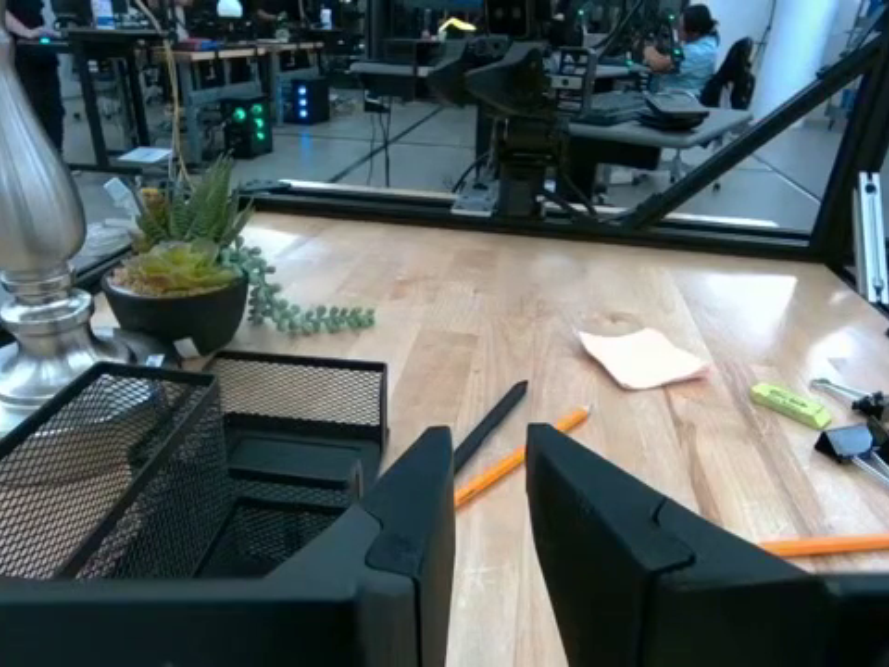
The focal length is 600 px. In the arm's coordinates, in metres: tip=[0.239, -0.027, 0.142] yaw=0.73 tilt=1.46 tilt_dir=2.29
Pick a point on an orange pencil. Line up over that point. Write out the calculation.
Orange pencil: pixel (575, 417)
Spot straight below the gripper: below the picture
Gap right in the picture ≈ 0.094 m
Gap up in the picture ≈ 0.237 m
Picture right, in the arm's axes = (cos(yaw), sin(yaw)) = (cos(0.73), sin(0.73)) = (0.745, 0.667)
Picture up, in the arm's axes = (-sin(yaw), cos(yaw)) = (-0.667, 0.745)
Move = gap right × picture right + gap up × picture up = 0.094 × (0.745, 0.667) + 0.237 × (-0.667, 0.745) = (-0.088, 0.239) m
Target = tip + move = (0.239, -0.027) + (-0.088, 0.239) = (0.151, 0.212) m
Length of the move = √((-0.088)² + 0.239²) = 0.255 m
Lined up to begin with (within 0.02 m)? 0.255 ≥ 0.02, so no
